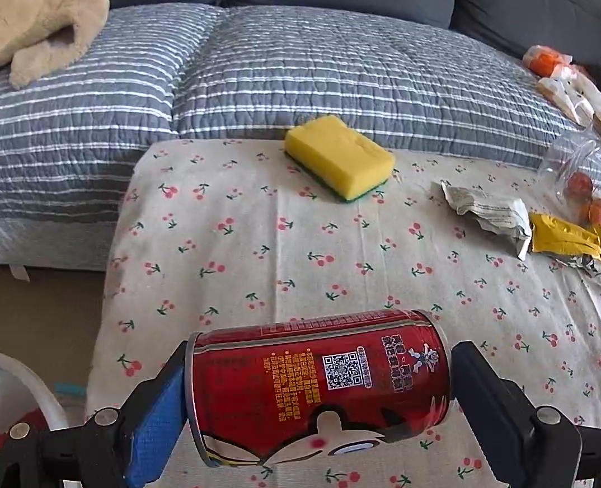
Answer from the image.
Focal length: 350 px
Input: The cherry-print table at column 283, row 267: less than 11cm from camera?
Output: Nope.
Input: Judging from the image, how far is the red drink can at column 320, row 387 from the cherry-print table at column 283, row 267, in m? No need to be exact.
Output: Roughly 0.15m.
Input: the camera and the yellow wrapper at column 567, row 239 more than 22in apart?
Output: Nope.
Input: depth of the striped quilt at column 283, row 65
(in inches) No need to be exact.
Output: Roughly 14in.
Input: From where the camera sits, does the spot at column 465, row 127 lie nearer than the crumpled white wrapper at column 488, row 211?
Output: Nope.
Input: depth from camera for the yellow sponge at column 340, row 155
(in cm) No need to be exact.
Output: Roughly 28cm.
